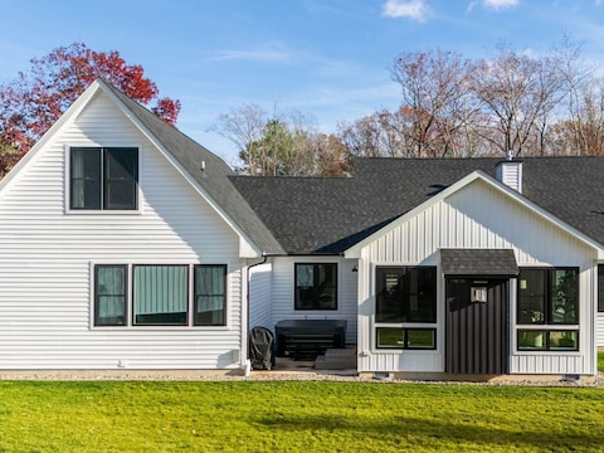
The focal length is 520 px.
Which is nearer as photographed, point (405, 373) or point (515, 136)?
point (405, 373)

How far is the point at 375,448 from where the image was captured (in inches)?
286

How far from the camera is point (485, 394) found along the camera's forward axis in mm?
10269

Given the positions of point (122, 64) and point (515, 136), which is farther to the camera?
point (515, 136)

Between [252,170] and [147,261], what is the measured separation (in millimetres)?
33357

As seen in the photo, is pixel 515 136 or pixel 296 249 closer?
pixel 296 249

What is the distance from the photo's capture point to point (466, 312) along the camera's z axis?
37.0 feet

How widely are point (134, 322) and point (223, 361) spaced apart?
2220mm

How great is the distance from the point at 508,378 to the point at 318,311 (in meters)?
5.94

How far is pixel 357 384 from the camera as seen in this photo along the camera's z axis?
1099 centimetres

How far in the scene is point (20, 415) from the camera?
8784 millimetres

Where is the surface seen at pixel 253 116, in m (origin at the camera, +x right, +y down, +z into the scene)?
(-4.25, -9.69, 46.18)

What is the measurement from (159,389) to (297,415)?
3.35m

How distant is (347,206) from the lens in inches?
682

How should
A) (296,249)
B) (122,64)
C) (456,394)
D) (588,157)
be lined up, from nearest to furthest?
(456,394), (296,249), (588,157), (122,64)

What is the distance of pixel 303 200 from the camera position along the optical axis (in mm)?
17766

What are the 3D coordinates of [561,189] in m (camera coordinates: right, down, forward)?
(8.88, -1.27, 17.80)

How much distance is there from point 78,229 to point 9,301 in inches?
87.6

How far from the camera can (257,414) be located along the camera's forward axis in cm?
886

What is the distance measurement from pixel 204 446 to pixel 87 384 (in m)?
4.77

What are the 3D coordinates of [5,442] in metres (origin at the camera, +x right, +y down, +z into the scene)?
(-4.20, 3.06, 7.49)

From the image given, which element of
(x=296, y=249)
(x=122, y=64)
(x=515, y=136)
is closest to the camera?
(x=296, y=249)

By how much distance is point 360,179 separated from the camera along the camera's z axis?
731 inches
